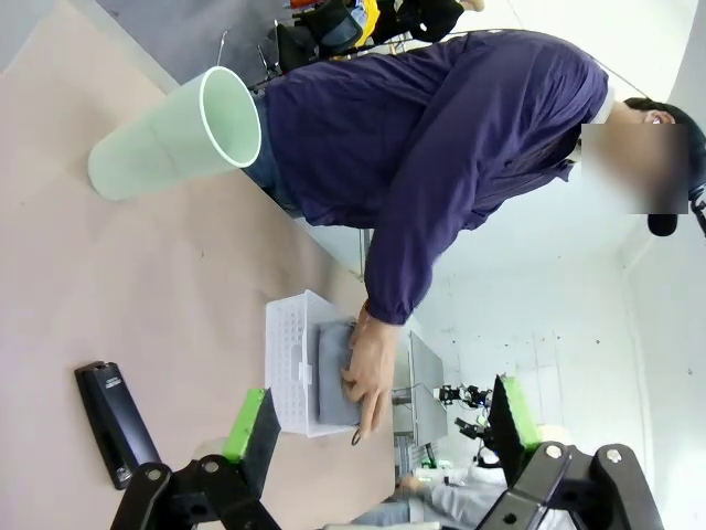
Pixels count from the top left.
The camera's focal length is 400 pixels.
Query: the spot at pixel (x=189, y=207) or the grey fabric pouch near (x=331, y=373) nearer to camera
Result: The spot at pixel (x=189, y=207).
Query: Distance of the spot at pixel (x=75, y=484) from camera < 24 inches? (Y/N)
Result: Y.
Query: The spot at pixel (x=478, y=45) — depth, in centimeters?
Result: 52.5 centimeters.
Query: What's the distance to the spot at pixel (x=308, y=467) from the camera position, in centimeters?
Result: 63.9 centimeters.
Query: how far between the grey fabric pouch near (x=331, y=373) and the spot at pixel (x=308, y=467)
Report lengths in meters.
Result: 0.175 meters.
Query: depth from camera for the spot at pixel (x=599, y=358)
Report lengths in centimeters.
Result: 296.7 centimeters.
